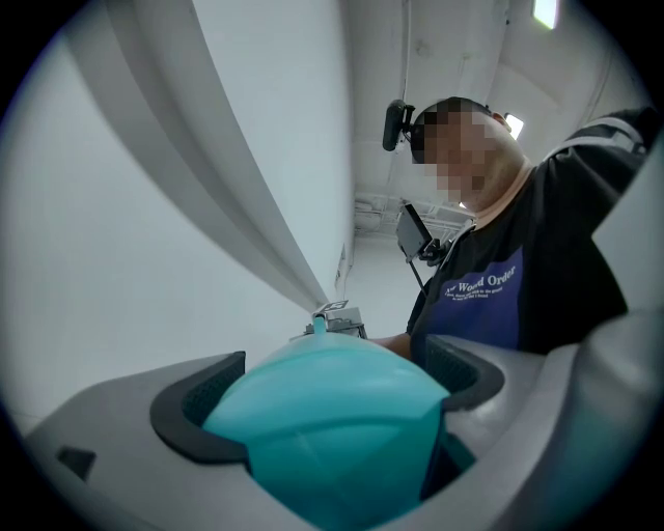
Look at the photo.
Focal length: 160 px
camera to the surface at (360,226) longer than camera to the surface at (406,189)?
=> yes
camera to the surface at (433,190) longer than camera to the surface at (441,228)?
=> no
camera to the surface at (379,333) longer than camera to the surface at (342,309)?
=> yes
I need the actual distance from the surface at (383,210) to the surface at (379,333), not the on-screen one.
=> 1.90 meters
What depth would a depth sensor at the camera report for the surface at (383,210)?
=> 2.32 meters
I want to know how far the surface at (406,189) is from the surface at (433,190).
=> 0.39 meters
